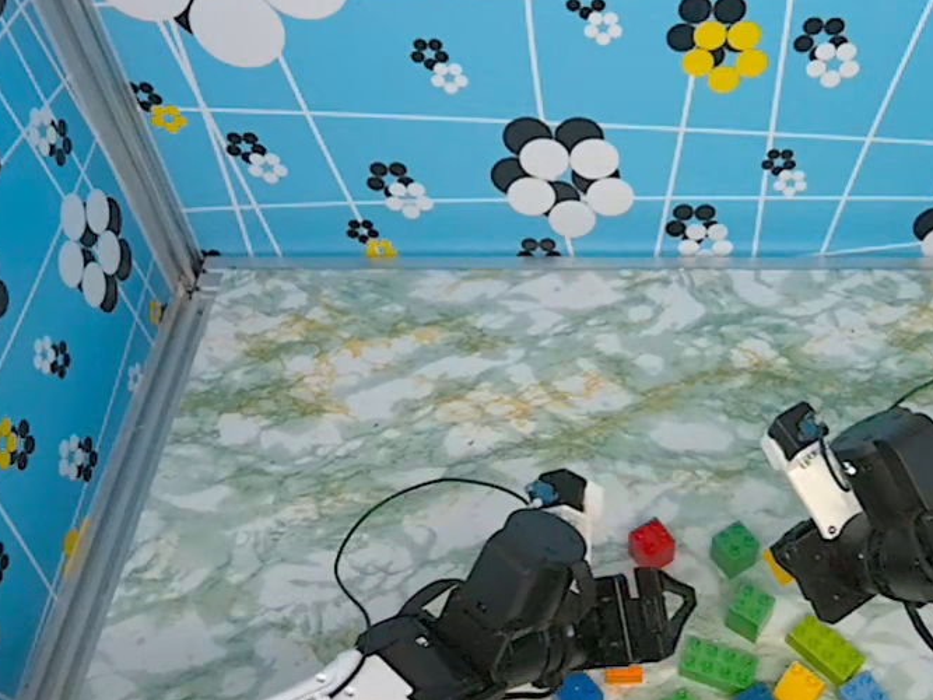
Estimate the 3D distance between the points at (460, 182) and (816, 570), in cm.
66.1
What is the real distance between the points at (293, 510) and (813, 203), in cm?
67.1
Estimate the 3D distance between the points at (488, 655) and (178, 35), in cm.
73.5
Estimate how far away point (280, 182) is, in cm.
118.8
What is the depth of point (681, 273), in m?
1.219
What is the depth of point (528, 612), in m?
0.660
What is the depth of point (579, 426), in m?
1.084
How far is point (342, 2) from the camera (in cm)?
101.3
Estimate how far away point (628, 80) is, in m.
1.084
